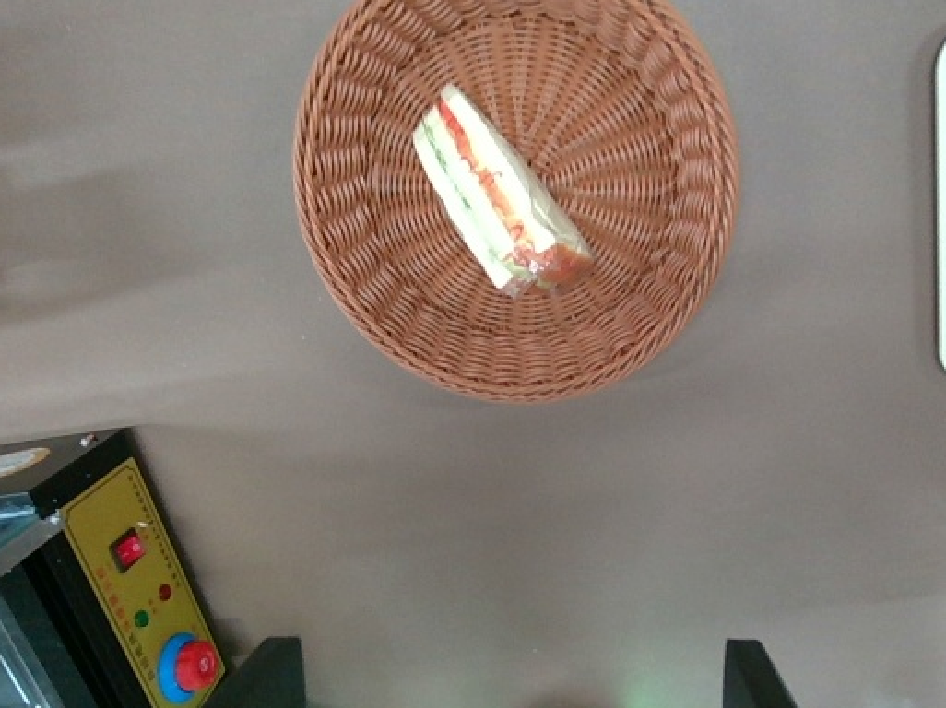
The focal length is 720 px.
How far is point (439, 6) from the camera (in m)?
0.45
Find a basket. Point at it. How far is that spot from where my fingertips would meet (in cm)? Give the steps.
Where the fingertips would meet: at (519, 650), depth ~ 16.3 cm
Basket: at (574, 59), depth ~ 48.0 cm
Forward = object depth - fingertip depth = 48.0 - 16.3 = 31.7 cm
Right of the fingertips ~ 1.3 cm
Down from the fingertips ~ -29.6 cm
Straight-line distance = sqrt(forward**2 + right**2 + down**2) = sqrt(31.7**2 + 1.3**2 + (-29.6)**2) = 43.4 cm
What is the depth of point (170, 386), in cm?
58.9
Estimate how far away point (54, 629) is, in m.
0.52
